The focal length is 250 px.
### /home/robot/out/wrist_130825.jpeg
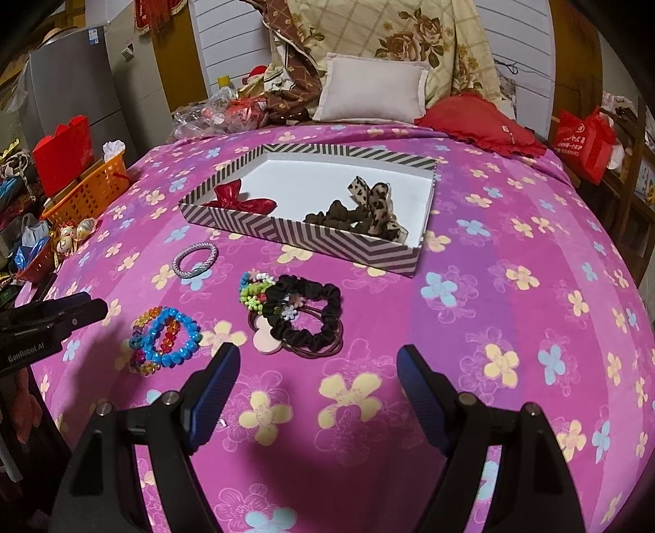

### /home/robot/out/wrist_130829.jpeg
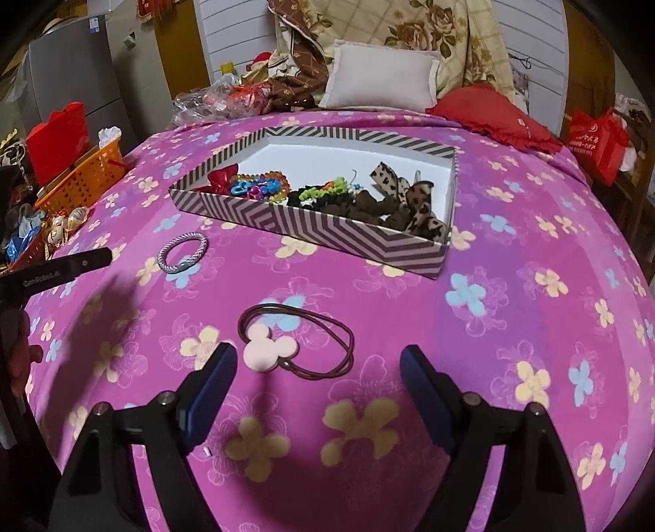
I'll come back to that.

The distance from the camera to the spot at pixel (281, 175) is 0.282 meters.
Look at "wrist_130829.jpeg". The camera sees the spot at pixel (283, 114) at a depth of 0.603 meters.
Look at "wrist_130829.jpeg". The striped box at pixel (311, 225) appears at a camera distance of 0.202 meters.
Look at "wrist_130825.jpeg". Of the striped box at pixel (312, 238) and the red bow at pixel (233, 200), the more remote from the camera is the red bow.
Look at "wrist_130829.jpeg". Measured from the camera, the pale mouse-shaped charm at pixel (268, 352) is 0.152 meters away.
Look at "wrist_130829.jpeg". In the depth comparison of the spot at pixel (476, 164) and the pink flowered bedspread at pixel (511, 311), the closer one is the pink flowered bedspread at pixel (511, 311).
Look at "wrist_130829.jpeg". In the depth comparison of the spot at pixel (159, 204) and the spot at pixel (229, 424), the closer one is the spot at pixel (229, 424).
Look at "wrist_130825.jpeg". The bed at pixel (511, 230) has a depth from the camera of 0.253 meters.
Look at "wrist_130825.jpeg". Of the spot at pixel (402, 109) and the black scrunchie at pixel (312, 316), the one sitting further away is the spot at pixel (402, 109).
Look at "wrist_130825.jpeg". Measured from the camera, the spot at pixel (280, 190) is 0.360 meters away.
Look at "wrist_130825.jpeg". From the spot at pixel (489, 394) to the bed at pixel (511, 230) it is 0.230 meters.
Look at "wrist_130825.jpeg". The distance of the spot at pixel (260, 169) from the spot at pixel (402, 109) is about 0.606 meters.
